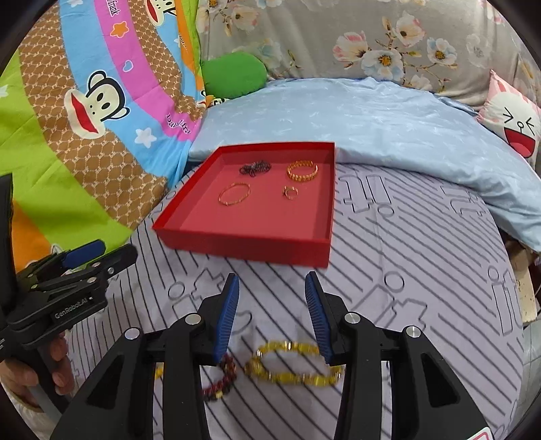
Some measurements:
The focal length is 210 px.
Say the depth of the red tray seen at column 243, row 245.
0.235 metres
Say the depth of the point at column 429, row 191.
0.291 metres
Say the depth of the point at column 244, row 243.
0.232 metres
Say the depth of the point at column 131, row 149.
0.392 metres
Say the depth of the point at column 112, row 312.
0.226 metres
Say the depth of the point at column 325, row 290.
0.215 metres
